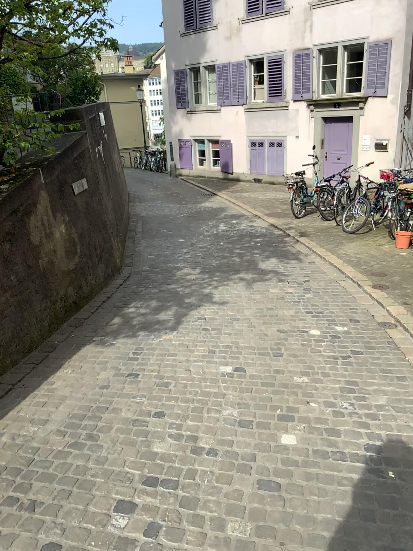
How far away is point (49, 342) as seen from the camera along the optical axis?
12.8 feet

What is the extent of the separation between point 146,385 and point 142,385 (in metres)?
0.03

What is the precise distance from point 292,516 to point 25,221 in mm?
2987

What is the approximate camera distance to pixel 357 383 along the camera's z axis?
319 cm

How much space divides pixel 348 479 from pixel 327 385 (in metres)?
0.97

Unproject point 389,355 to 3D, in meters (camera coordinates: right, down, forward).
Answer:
(1.47, 0.68, 3.67)

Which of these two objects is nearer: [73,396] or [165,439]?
[165,439]

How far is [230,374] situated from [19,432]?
145cm

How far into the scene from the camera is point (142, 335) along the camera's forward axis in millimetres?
4066

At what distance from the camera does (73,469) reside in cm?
228

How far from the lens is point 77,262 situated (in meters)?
4.86

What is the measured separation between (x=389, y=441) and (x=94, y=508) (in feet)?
5.24

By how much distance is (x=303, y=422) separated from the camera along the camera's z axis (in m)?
2.73

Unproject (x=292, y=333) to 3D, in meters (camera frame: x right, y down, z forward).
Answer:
(0.78, 0.57, 4.09)

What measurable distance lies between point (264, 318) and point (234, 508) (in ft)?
8.32

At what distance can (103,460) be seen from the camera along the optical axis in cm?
235

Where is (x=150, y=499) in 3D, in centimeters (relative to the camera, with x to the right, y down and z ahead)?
(-25, 104, 208)

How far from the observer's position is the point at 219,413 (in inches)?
111

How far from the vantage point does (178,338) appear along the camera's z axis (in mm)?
4020
